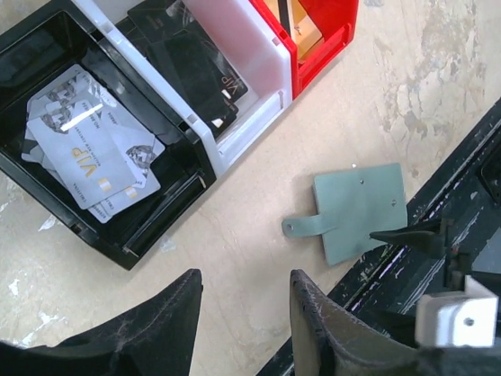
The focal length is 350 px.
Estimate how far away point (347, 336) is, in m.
0.084
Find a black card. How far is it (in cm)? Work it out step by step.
Pixel: (194, 63)
Edges: (165, 40), (231, 115)
Size in pixels = sqrt((231 - 165)**2 + (115 - 40)**2) = 100 px
True size ~ 9.4 cm
Depth = focal length * true size / size in pixels = 350 * 9.4 / 100 = 32.9 cm
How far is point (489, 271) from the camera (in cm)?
55.4
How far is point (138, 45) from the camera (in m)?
0.329
